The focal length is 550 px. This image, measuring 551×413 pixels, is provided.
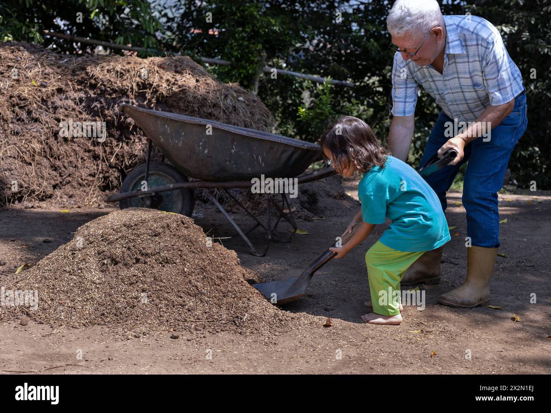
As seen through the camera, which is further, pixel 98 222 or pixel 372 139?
pixel 98 222

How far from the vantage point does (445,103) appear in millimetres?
3123

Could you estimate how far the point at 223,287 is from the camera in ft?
9.54

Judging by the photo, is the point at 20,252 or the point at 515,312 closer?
the point at 515,312

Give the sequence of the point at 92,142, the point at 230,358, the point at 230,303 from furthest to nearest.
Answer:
the point at 92,142
the point at 230,303
the point at 230,358

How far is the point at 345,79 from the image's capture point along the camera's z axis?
8.76m

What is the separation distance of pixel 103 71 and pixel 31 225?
6.15ft

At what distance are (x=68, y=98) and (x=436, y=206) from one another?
417 cm

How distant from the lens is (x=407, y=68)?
3.10m

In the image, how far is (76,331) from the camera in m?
2.60

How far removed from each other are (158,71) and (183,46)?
6.52 ft

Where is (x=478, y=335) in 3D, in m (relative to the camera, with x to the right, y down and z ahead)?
(0.99, 0.62, 2.67)

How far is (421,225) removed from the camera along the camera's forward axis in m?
2.67

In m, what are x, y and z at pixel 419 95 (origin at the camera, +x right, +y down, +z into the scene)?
(2.23, -1.72, 8.50)

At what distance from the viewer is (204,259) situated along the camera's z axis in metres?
3.01

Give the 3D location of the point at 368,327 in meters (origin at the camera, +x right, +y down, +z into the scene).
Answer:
(0.47, 0.61, 2.74)

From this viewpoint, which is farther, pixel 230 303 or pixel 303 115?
pixel 303 115

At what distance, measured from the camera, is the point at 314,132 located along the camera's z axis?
7.88 meters

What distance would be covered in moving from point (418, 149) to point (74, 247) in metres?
6.52

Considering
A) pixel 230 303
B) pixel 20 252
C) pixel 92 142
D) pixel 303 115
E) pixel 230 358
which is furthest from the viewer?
pixel 303 115

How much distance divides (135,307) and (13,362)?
2.09 feet

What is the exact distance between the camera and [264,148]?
3.80 meters
